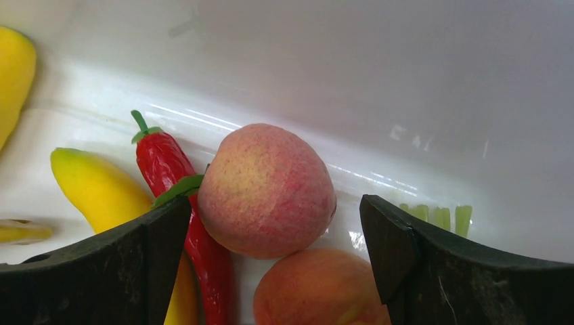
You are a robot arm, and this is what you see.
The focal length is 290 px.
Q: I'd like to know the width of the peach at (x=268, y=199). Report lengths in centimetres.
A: Approx. 6.5 cm.
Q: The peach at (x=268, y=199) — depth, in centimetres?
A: Approx. 12.9 cm.
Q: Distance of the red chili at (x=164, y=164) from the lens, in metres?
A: Approx. 0.170 m.
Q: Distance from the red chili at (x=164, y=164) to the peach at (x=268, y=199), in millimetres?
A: Approx. 77 mm.
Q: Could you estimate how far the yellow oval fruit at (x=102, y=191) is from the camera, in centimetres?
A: Approx. 16.3 cm.
